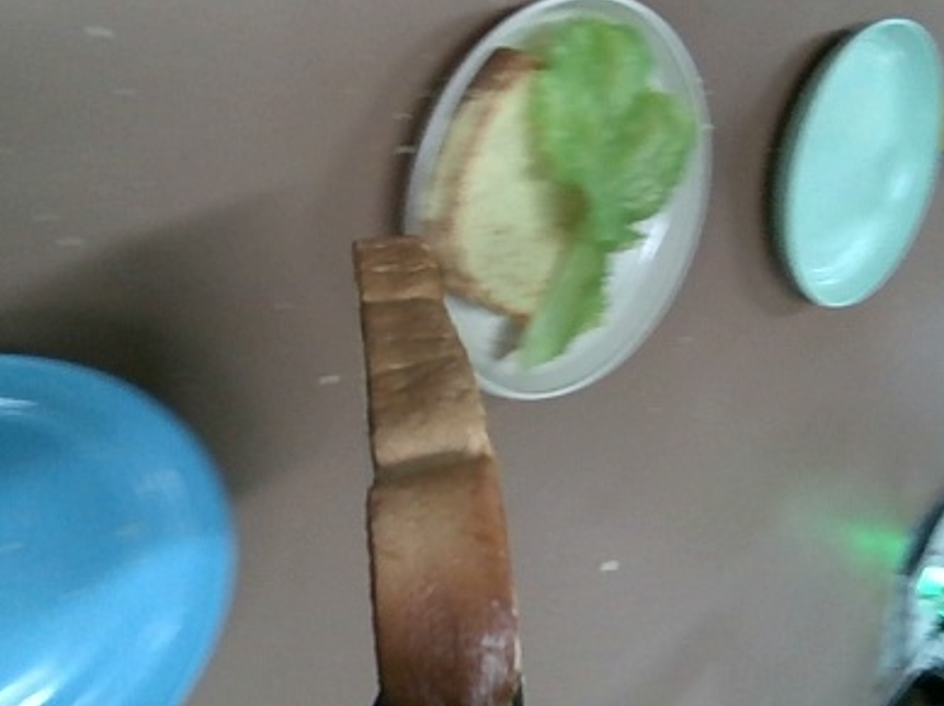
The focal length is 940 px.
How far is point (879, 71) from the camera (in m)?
0.651
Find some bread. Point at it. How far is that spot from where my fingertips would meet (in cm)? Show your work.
Where the fingertips would meet: at (456, 683), depth ~ 16.4 cm
Bread: at (445, 607), depth ~ 12.4 cm
Ahead = object depth - fingertip depth = 12.4 - 16.4 = -4.0 cm
Right of the fingertips ~ 0.1 cm
Down from the fingertips ~ -2.5 cm
Straight-line distance = sqrt(ahead**2 + right**2 + down**2) = sqrt((-4.0)**2 + 0.1**2 + (-2.5)**2) = 4.7 cm
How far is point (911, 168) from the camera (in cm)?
71.0
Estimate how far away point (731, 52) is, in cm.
55.0
